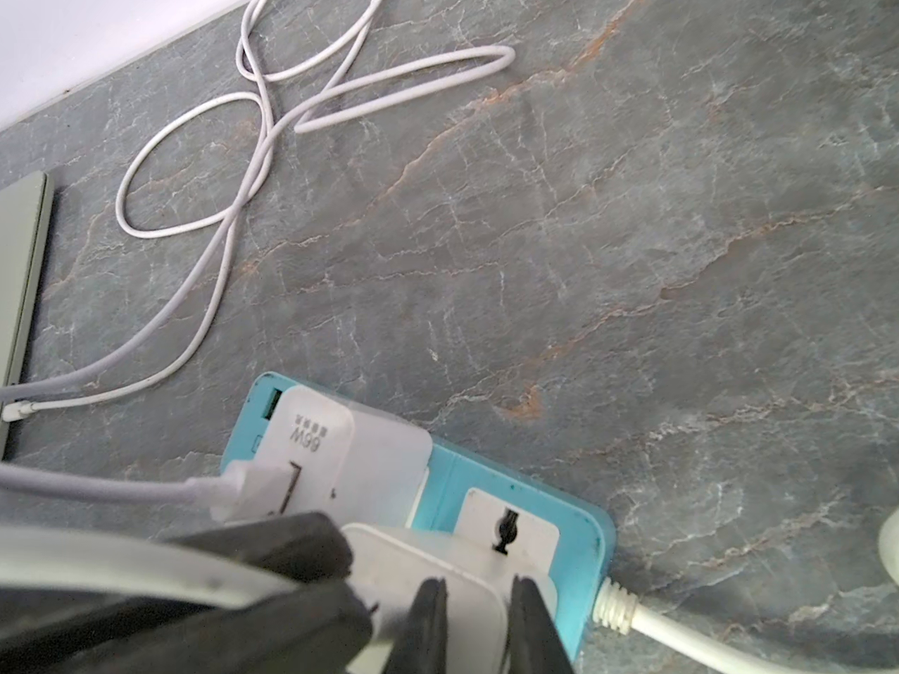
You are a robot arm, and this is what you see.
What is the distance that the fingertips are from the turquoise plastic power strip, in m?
About 0.063m

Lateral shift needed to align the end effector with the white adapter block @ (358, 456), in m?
0.034m left

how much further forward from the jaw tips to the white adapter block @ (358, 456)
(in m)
About 0.046m

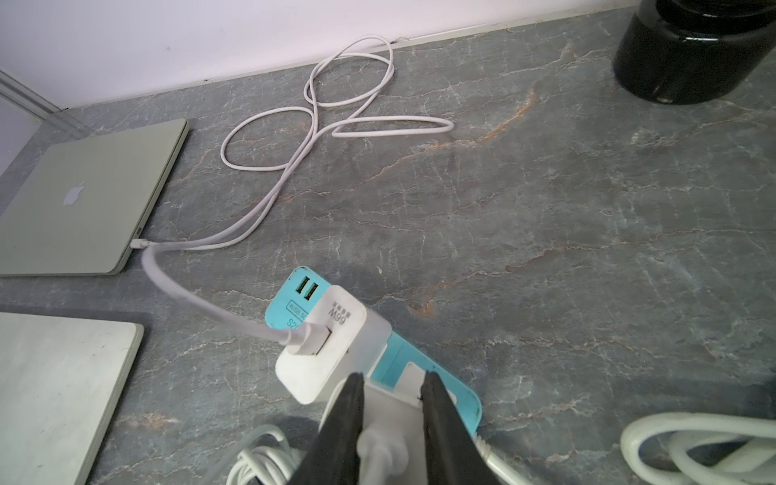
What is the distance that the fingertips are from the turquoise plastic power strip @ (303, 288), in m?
About 0.130m

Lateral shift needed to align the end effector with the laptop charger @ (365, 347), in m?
0.014m left

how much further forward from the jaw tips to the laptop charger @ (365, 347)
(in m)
About 0.043m

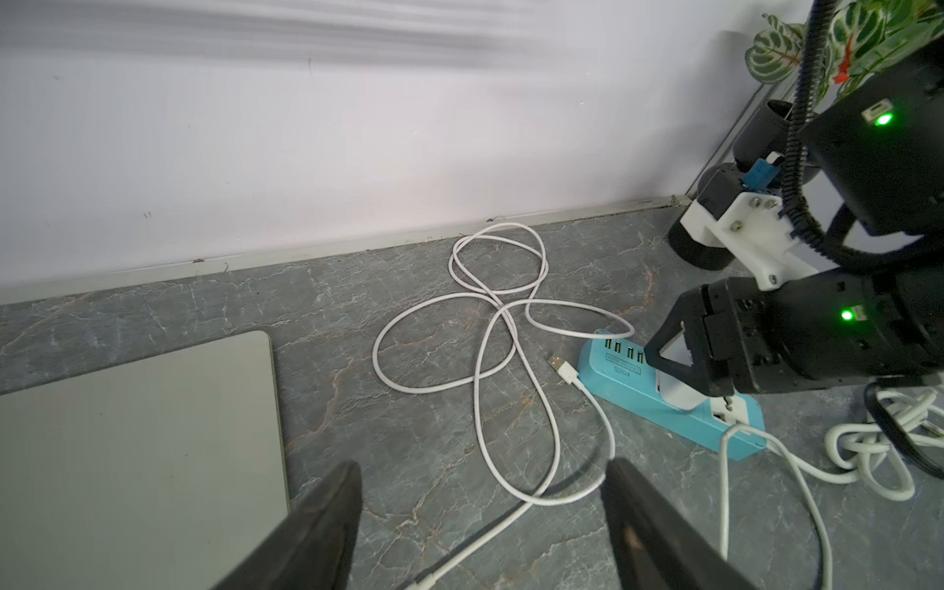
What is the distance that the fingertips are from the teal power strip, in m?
About 0.239m

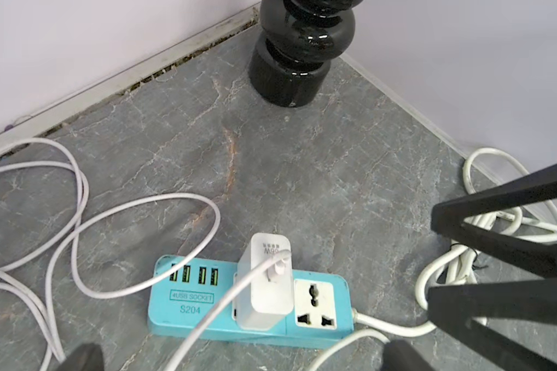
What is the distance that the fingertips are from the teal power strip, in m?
About 0.190m

